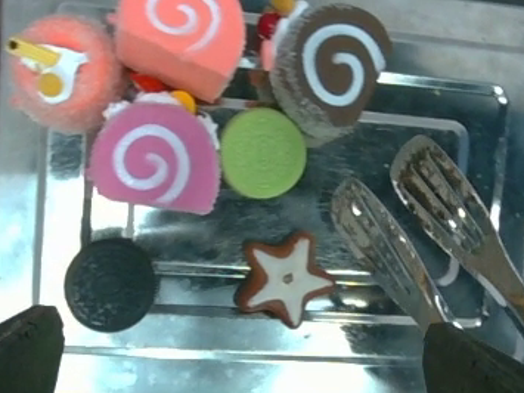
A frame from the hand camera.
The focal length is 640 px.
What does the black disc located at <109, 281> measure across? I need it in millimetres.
Approximately 44 millimetres.
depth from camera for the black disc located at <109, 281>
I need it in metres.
Approximately 0.308 metres.
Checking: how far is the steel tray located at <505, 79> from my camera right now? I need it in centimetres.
Approximately 34.6 centimetres.
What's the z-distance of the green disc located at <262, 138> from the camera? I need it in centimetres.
Approximately 31.9 centimetres.
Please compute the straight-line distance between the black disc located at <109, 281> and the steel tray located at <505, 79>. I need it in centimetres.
Approximately 23.7 centimetres.
